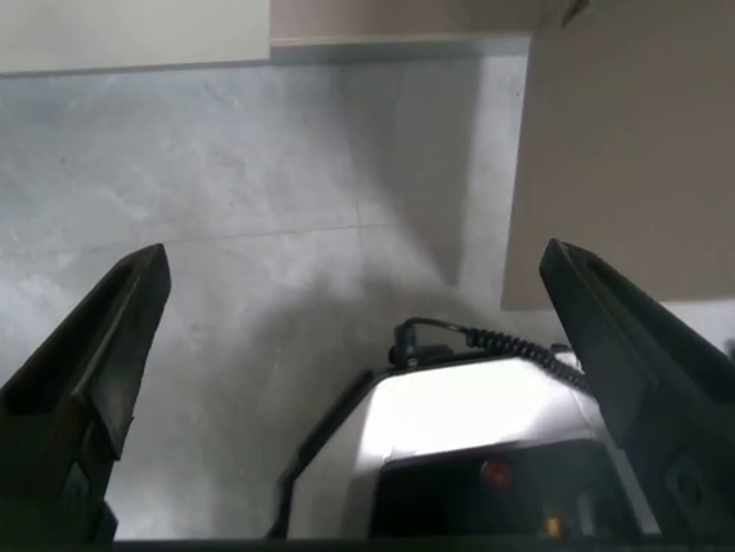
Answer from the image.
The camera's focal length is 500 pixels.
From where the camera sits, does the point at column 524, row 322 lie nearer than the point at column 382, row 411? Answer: No.
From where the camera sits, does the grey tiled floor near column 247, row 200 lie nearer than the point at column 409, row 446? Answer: No.
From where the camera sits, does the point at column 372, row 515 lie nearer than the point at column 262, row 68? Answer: Yes.
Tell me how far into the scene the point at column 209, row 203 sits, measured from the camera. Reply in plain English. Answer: Along the camera's viewing axis, the point at column 209, row 203 is 74.6 cm out.
